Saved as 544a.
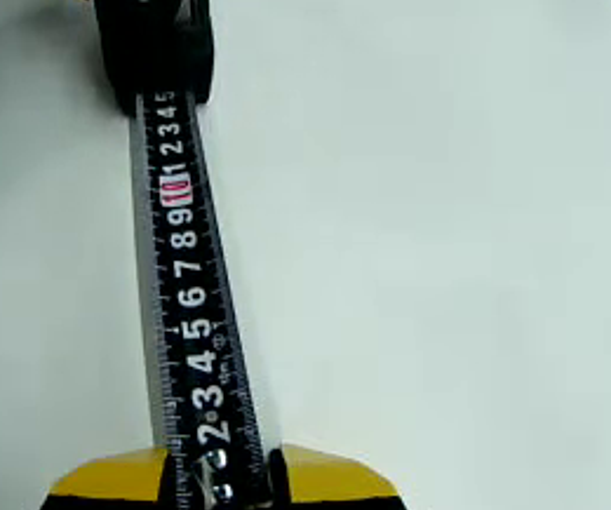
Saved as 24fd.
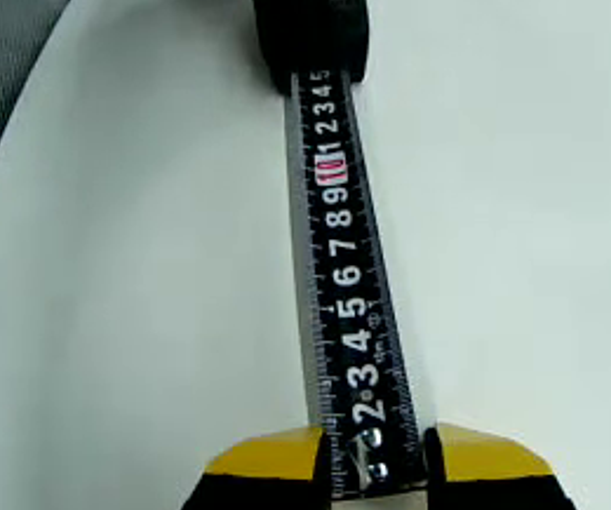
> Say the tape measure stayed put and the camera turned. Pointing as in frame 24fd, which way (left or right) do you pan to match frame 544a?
right
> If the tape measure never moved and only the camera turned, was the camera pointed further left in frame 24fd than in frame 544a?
yes
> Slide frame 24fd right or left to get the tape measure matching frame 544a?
left
